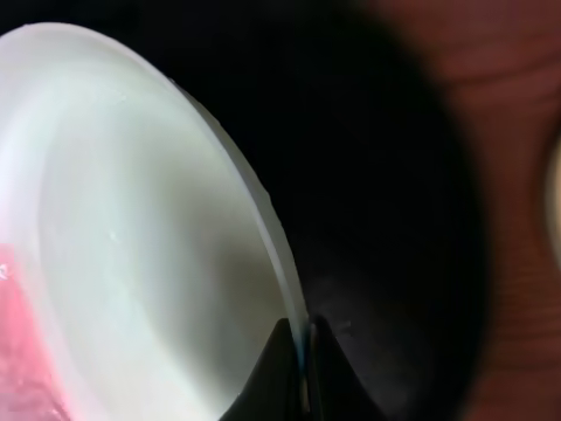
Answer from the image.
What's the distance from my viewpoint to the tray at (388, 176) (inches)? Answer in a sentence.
From the viewpoint of this photo, the tray at (388, 176) is 9in away.

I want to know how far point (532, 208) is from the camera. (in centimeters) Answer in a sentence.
The distance between the lens and point (532, 208) is 24cm.

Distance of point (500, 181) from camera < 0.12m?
No.

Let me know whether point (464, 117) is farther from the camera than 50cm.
No.

